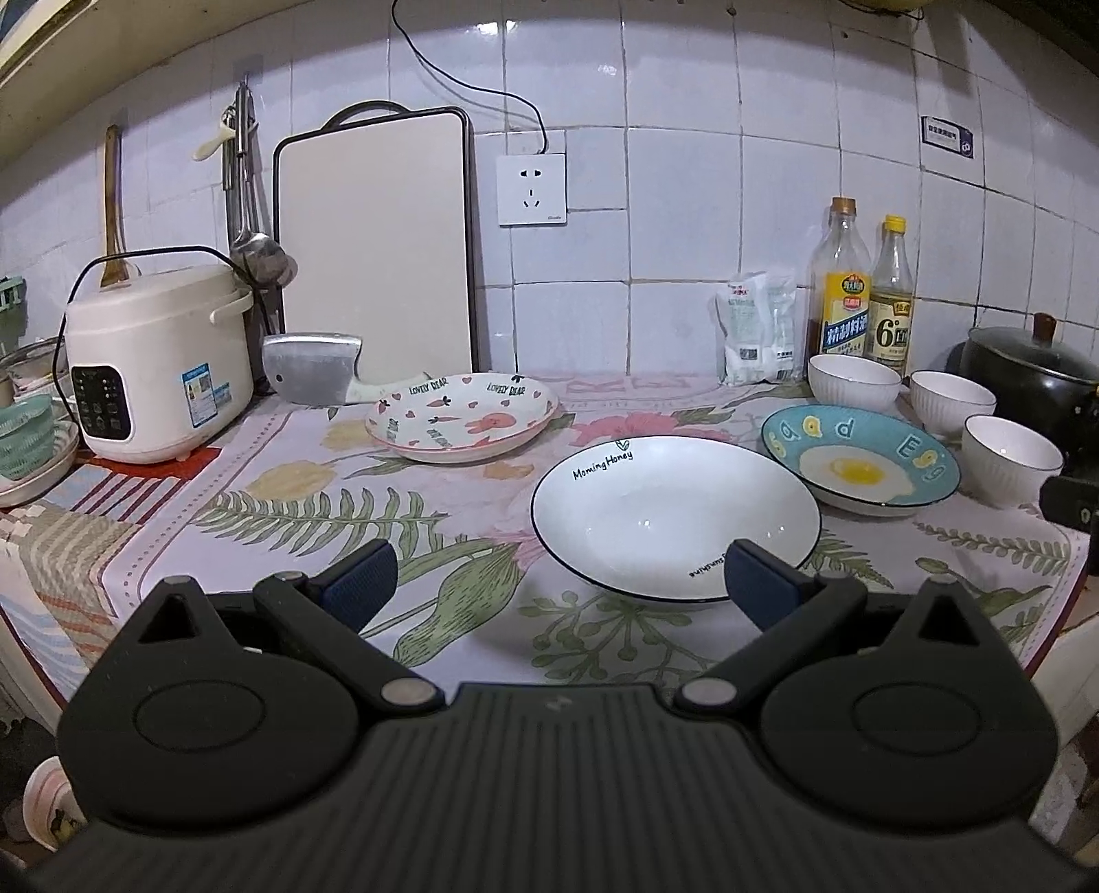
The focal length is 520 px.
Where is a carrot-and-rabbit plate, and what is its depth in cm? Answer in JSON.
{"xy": [471, 417], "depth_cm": 56.3}
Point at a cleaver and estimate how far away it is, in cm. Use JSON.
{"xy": [310, 367], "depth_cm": 62.6}
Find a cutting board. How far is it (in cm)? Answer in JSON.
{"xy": [371, 202], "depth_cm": 57.9}
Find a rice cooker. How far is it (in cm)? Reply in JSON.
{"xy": [158, 348], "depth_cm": 43.1}
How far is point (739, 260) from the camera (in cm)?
62.9
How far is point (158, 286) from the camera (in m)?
0.425
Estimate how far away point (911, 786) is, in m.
0.036
